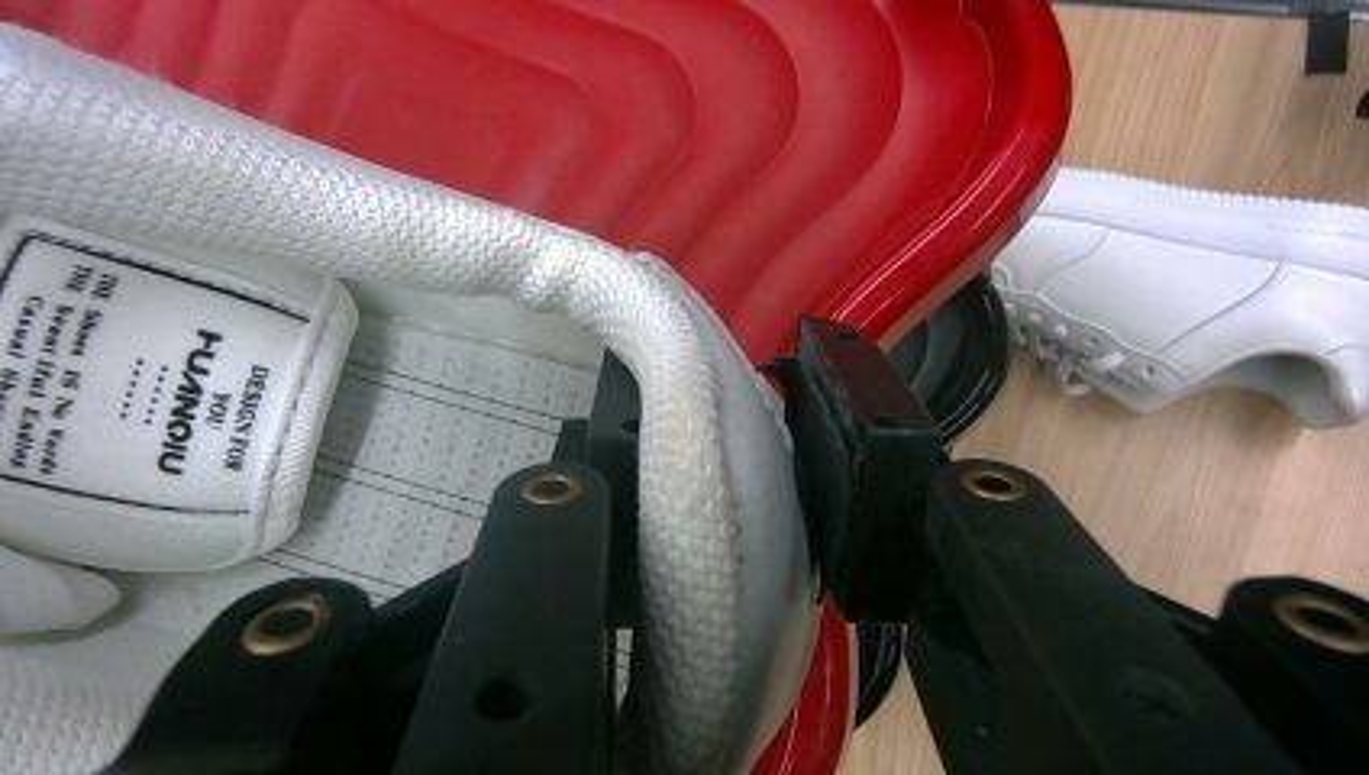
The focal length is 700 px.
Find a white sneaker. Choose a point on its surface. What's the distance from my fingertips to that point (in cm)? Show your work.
Where the fingertips would meet: at (747, 400), depth ≈ 11.2 cm
White sneaker: at (1180, 292), depth ≈ 35.9 cm
Ahead = object depth - fingertip depth = 35.9 - 11.2 = 24.7 cm
Right of the fingertips ≈ 24.6 cm
Down from the fingertips ≈ -5.1 cm
Total distance = √(ahead² + right² + down²) = √(24.7² + 24.6² + (-5.1)²) = 35.2 cm
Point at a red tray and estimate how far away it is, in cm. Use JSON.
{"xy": [805, 146], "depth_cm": 18.5}
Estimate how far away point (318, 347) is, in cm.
13.8
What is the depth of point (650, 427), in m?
0.087
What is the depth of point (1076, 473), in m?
0.432
